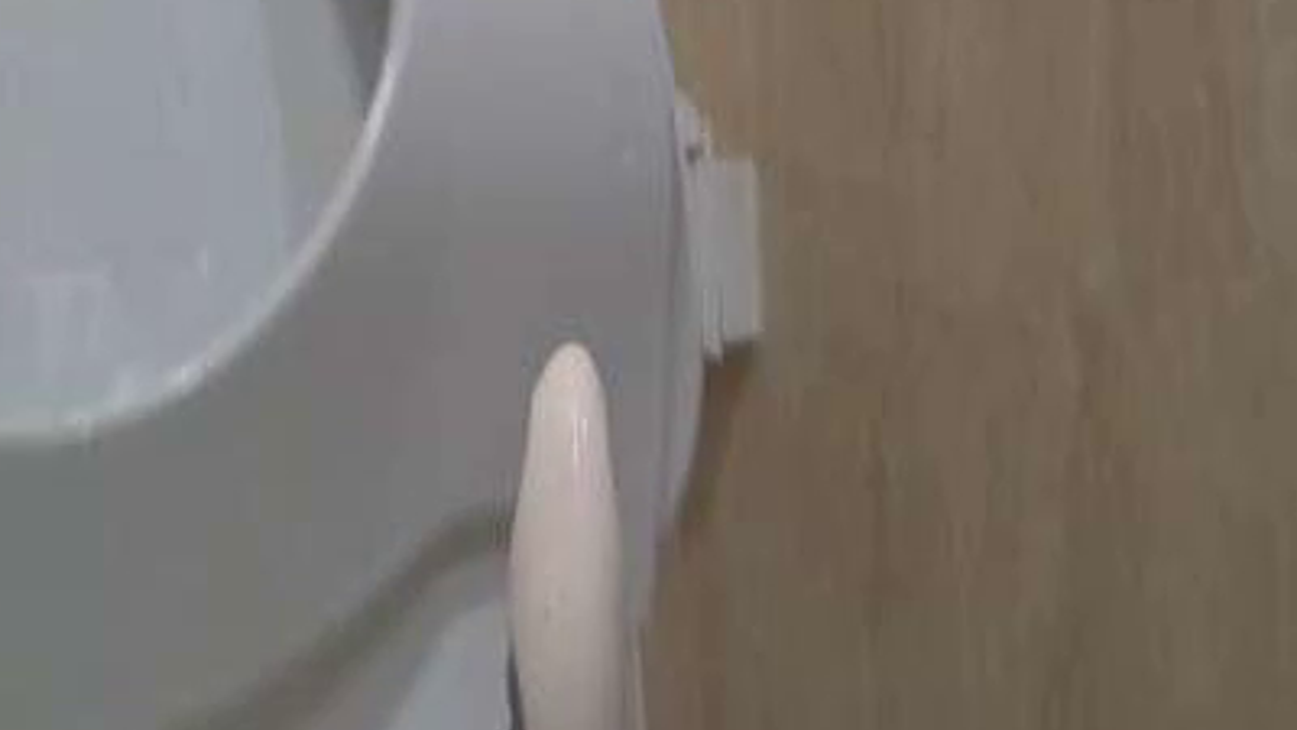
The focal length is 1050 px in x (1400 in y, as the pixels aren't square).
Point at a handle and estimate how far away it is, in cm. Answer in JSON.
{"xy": [569, 634], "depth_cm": 18.2}
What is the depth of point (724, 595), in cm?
73.7
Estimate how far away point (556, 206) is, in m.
0.28
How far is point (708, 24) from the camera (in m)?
0.69
